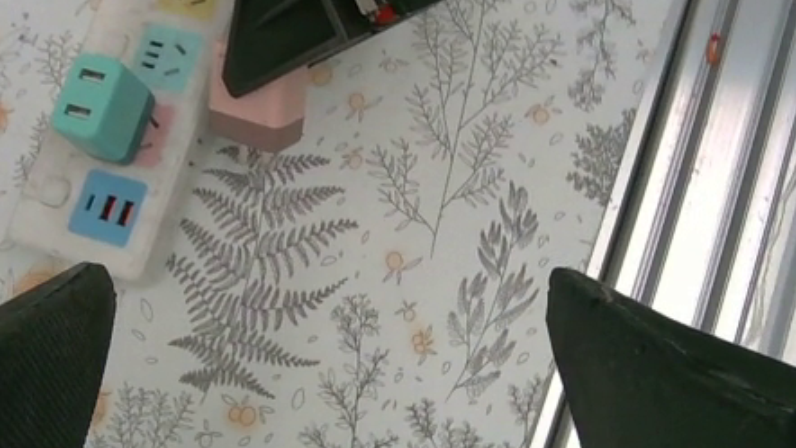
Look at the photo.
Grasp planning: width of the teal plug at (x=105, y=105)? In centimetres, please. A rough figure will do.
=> It's about 5 centimetres across.
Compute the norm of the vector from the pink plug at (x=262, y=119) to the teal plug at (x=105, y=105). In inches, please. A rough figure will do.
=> roughly 3 inches
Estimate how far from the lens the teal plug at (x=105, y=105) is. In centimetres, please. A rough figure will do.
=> 32 centimetres.
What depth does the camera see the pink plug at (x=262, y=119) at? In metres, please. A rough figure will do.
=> Estimated at 0.32 metres.
